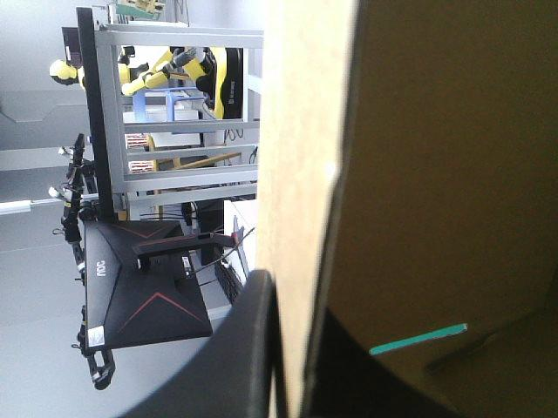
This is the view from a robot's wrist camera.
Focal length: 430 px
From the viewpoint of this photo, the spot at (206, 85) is 242.3 centimeters away.
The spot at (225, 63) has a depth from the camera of 226.8 centimeters.
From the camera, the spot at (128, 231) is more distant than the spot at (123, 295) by 14.6 centimeters.
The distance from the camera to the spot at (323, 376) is 6.9 centimeters.
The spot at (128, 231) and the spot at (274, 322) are 95.7 centimeters apart.
